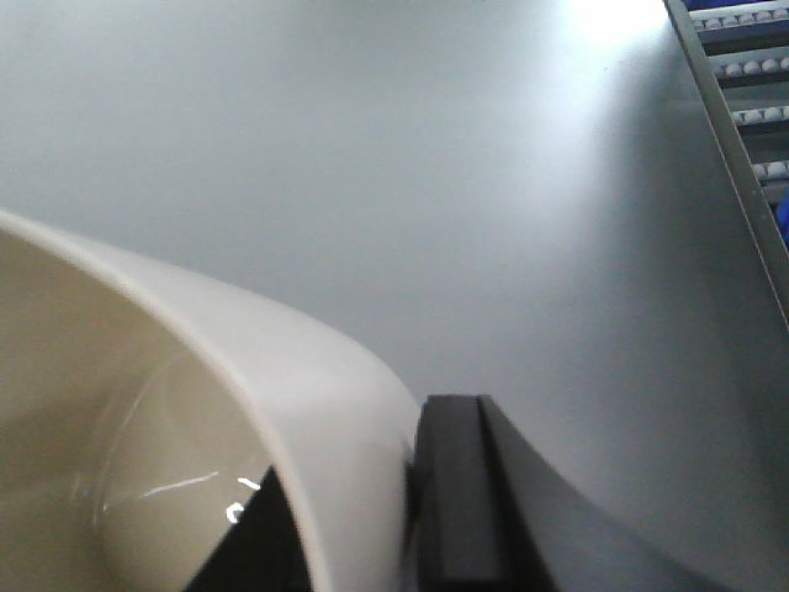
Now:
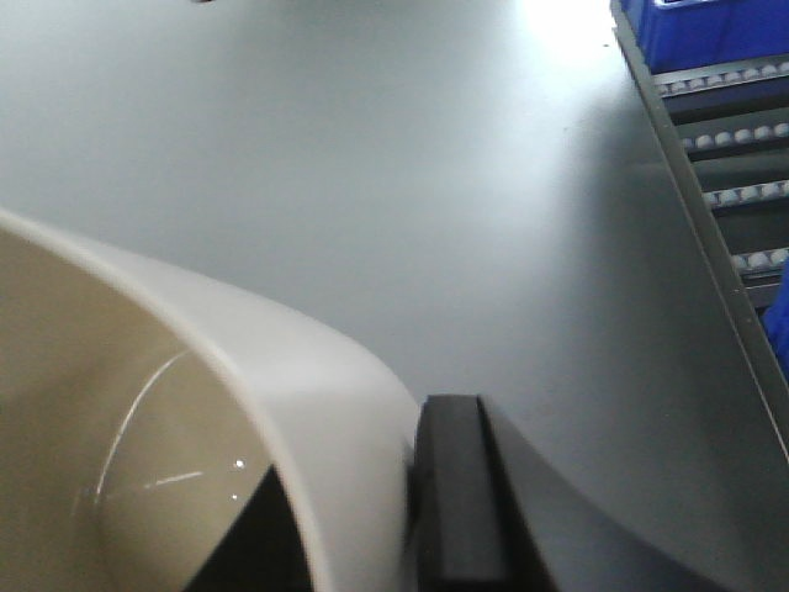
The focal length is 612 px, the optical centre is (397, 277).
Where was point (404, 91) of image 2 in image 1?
[456, 34]
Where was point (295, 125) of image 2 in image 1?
[353, 59]
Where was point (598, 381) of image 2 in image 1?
[616, 282]
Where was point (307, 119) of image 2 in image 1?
[364, 54]
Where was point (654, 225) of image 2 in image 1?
[682, 154]
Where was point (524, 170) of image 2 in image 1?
[563, 104]
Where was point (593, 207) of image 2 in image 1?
[626, 138]
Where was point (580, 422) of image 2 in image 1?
[595, 314]
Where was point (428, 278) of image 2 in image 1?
[466, 191]
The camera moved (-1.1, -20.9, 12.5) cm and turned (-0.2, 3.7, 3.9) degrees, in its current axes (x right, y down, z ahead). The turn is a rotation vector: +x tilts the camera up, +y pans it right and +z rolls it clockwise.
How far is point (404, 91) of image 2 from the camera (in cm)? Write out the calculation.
In image 1: (456, 34)
Lens distortion: small
Corrected for the turn = (456, 34) rotated by (0.2, -3.7, -3.9) degrees = (400, 30)
Disparity in y = 30 - 91 = -61 px
Pixels from centre = 30 - 277 = -247 px
Depth = (focal length * move down - pixels from centre * move ahead) / disparity = (612 * (-20.9) - (-247) * 12.5) / (-61) = (-12790.8 - (-3087.5)) / (-61) = -9703.3 / (-61) = 159.1 cm
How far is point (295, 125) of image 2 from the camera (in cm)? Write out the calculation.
In image 1: (353, 59)
Lens distortion: small
Corrected for the turn = (353, 59) rotated by (0.2, -3.7, -3.9) degrees = (298, 60)
Disparity in y = 60 - 125 = -65 px
Pixels from centre = 60 - 277 = -217 px
Depth = (focal length * move down - pixels from centre * move ahead) / disparity = (612 * (-20.9) - (-217) * 12.5) / (-65) = (-12790.8 - (-2712.5)) / (-65) = -10078.3 / (-65) = 155.1 cm
